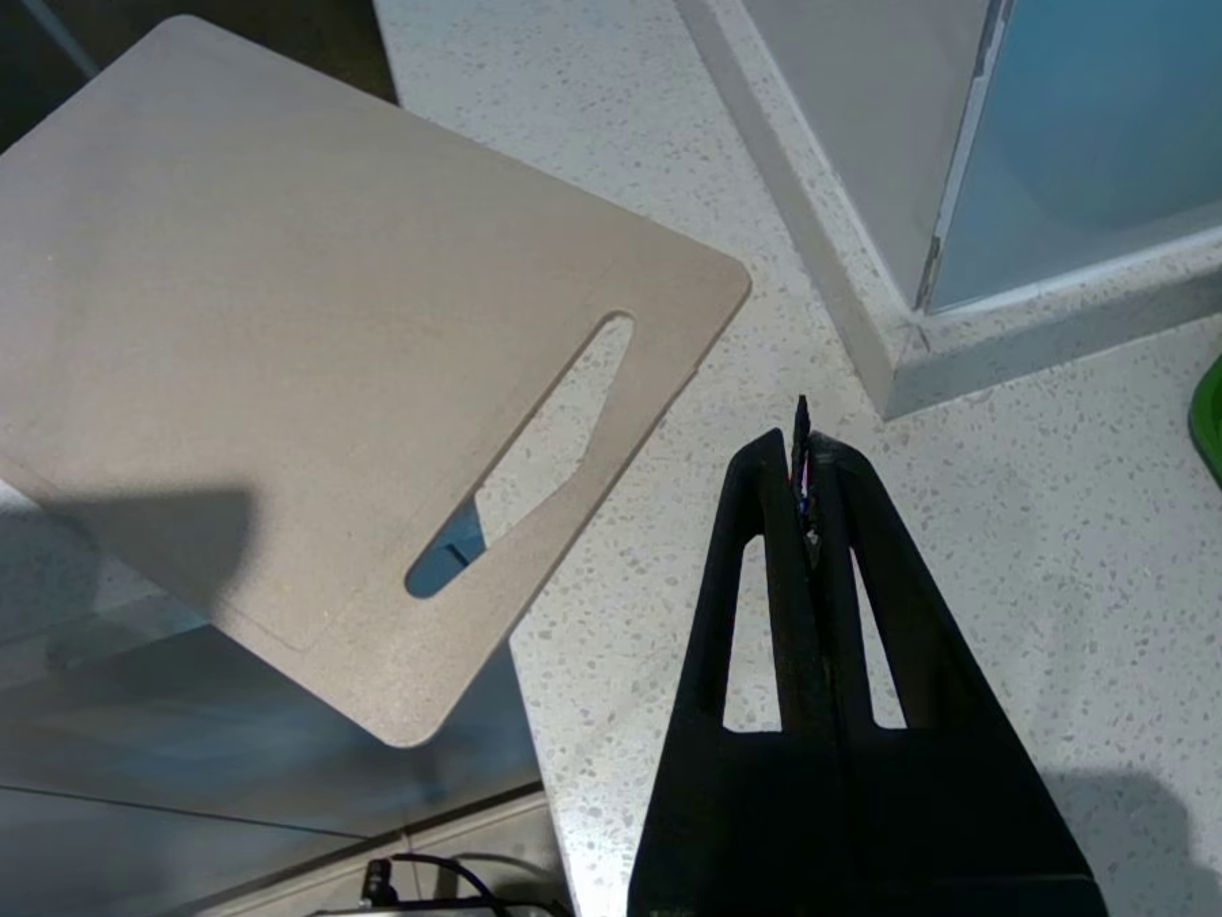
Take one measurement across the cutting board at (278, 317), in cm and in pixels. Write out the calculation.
Actual size ≈ 24.6 cm
Endpoints: (115, 555), (416, 117)
Size in pixels = √((416 - 115)² + (555 - 117)²) = 531 px
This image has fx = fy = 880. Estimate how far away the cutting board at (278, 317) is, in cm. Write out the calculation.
Depth = focal length · actual size / size in pixels = 880 · 24.6 / 531 = 40.8 cm
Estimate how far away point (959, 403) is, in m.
0.359
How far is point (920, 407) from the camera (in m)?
0.357
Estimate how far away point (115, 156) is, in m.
0.431
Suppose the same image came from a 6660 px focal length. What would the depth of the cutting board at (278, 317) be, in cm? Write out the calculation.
Depth = focal length · actual size / size in pixels = 6660 · 24.6 / 531 = 308.5 cm
